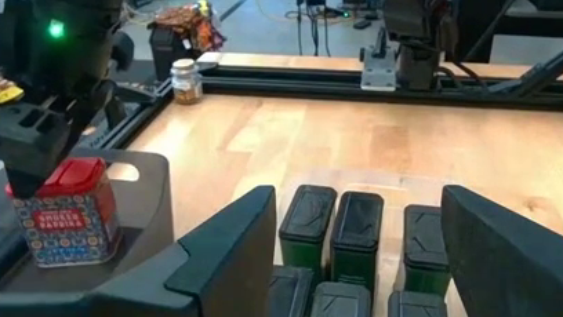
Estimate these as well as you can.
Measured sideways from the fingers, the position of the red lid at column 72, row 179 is 20.3 centimetres left.
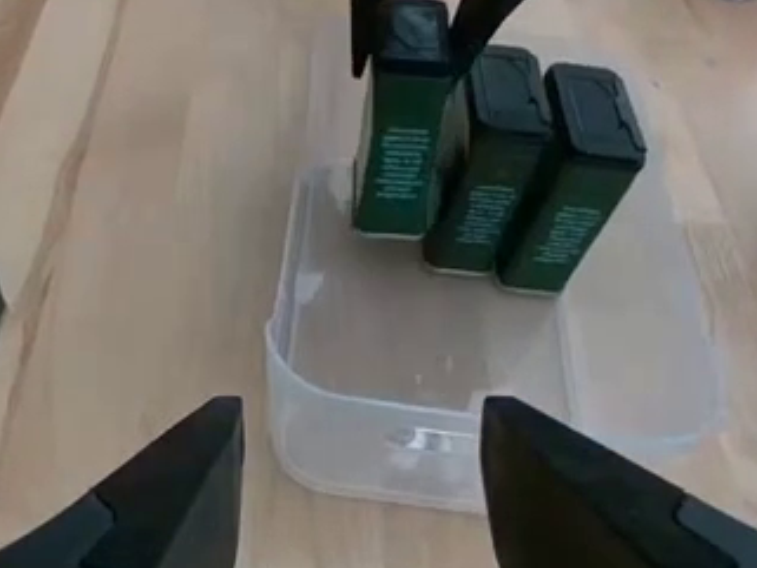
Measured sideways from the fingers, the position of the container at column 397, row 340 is 3.5 centimetres right.
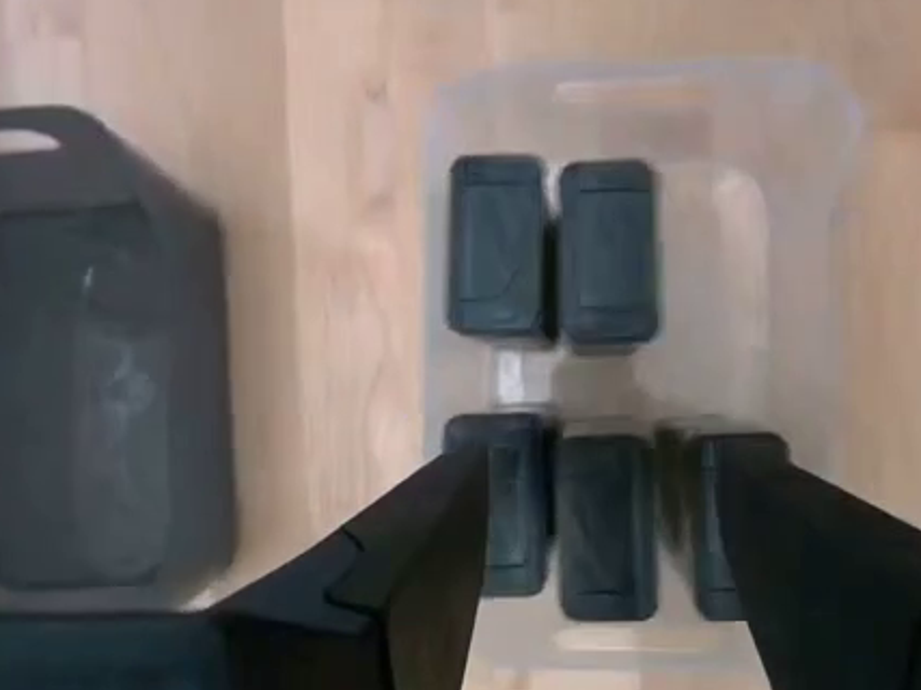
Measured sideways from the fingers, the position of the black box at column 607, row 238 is 1.2 centimetres right.
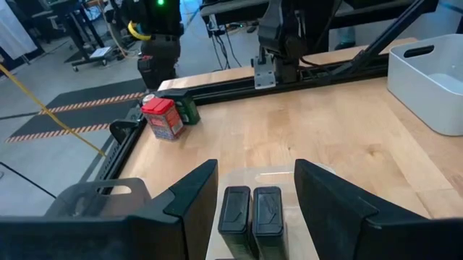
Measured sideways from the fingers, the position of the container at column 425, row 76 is 29.3 centimetres right.
